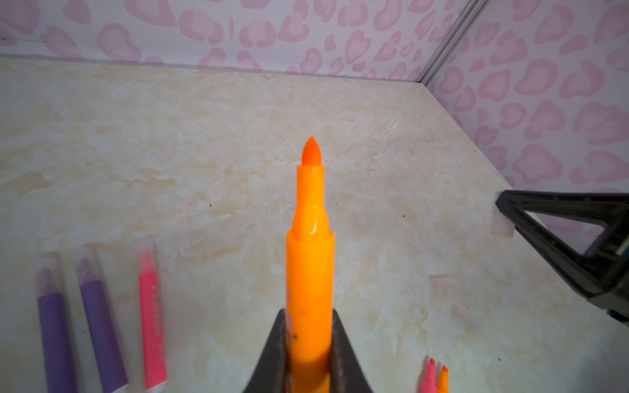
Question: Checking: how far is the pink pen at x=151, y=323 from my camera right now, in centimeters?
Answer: Roughly 20.3 centimeters.

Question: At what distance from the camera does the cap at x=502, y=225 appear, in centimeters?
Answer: It's about 19.1 centimeters away.

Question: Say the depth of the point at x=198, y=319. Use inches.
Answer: Depth: 8.9 inches.

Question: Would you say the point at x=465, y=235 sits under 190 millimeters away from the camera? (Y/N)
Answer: N.

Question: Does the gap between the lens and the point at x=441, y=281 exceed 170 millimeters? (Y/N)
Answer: Y.

